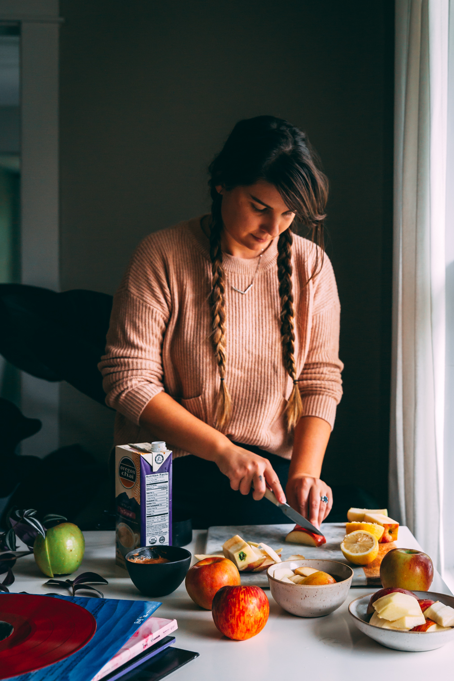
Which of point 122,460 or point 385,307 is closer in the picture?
point 122,460

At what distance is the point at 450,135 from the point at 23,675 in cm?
144

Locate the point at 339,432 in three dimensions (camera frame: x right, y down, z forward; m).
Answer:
(0.48, 0.39, 2.45)

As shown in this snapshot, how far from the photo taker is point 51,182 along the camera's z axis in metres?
2.43

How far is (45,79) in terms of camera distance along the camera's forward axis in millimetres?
2408

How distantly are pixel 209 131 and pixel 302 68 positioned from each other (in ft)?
1.54

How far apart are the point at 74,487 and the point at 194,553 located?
114cm

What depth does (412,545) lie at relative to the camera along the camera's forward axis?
3.46 feet

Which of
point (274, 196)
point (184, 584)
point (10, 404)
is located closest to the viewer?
point (184, 584)

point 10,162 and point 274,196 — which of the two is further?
point 10,162

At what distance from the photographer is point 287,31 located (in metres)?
2.41

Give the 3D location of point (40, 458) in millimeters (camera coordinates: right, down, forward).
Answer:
(-800, 505, 2465)

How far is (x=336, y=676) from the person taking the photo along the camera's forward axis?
651mm

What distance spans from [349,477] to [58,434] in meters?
1.26

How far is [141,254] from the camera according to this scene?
1405 millimetres

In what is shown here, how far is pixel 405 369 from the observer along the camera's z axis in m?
1.64

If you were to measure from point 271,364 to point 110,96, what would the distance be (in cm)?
159

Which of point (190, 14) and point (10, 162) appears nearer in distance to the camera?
point (190, 14)

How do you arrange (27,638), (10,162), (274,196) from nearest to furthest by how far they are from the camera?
(27,638)
(274,196)
(10,162)

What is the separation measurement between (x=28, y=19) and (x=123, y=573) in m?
2.32

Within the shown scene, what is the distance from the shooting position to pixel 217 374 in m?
1.40

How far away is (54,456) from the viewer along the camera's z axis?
2.17 meters

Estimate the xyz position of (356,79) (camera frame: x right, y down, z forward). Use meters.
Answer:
(0.54, -1.08, 2.39)
